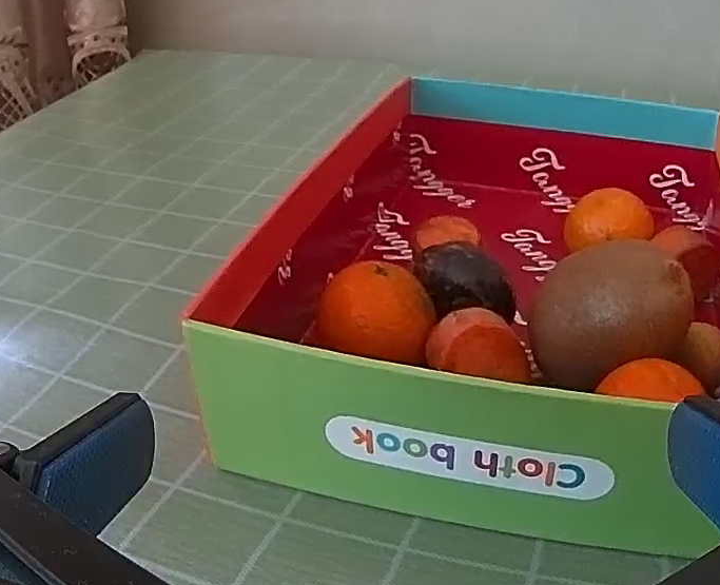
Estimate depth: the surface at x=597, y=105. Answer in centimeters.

About 37.6 centimeters from the camera.

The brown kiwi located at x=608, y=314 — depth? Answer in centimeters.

24.0 centimeters from the camera.

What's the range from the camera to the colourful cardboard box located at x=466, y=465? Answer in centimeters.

Roughly 20.7 centimeters.

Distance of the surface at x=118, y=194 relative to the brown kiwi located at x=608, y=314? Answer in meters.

Around 0.292 meters.

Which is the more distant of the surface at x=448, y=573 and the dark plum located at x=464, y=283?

The dark plum located at x=464, y=283, it's more distant.

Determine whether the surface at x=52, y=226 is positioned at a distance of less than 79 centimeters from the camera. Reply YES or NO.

YES

